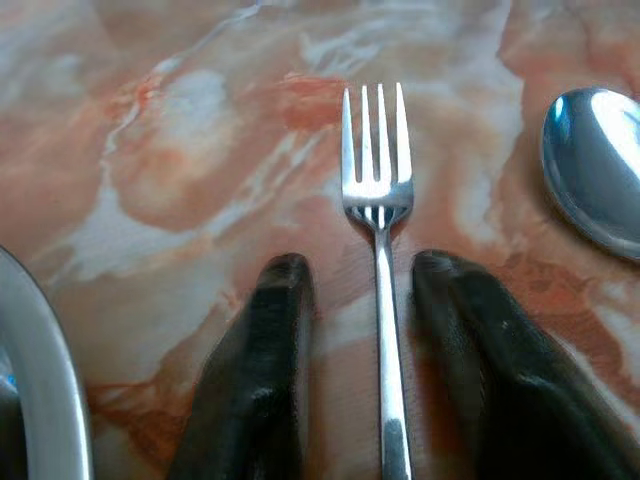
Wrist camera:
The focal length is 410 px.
(1) Let me know the depth of the fork located at column 378, row 199.
Solution: 13.2 centimeters
(2) How do the spoon located at column 594, row 165 and the spot at column 475, row 326 compare, which is closer to the camera?
Solution: the spot at column 475, row 326
(3) Which is nearest the camera out of the spot at column 110, row 297 and the spot at column 190, row 206?
Solution: the spot at column 110, row 297
(4) How far from the camera would you say the spot at column 5, row 310 is?
Solution: 7.2 centimeters
(5) how far away is the spot at column 153, row 128 from the camera in this shot
Solution: 17.5 centimeters
